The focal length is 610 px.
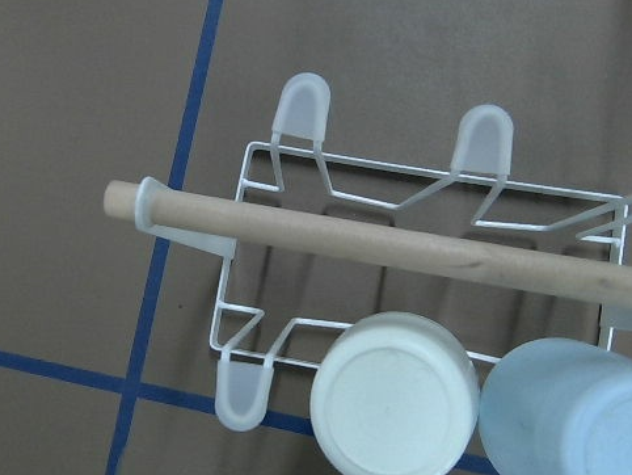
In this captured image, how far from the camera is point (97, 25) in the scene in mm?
410

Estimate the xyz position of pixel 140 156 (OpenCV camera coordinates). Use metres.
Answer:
(-0.116, -0.054, 0.397)

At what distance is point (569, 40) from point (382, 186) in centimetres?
14.7

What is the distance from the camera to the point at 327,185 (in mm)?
380

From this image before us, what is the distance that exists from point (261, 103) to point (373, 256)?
21.7 centimetres

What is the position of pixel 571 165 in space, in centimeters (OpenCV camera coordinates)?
(15.5, -4.3, 37.8)

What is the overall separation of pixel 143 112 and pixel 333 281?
170 mm

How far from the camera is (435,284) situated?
0.37 metres

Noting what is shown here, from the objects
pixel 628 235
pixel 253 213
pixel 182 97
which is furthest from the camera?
pixel 182 97

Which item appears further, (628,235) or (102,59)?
(102,59)

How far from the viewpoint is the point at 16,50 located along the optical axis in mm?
412

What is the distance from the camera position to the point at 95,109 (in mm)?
403

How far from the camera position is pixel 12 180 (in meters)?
0.40

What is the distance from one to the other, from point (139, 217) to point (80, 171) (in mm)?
214

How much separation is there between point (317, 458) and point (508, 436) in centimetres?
15.0

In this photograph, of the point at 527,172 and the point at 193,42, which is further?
the point at 193,42

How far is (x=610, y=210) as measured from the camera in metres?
0.37

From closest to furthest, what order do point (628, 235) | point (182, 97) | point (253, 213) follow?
1. point (253, 213)
2. point (628, 235)
3. point (182, 97)

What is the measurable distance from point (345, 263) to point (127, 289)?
14.2 cm

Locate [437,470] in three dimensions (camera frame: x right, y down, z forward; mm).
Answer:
(42, 81, 212)

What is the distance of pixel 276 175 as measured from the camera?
385 millimetres

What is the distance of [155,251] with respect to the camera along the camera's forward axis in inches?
15.33

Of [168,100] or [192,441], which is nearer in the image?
[192,441]
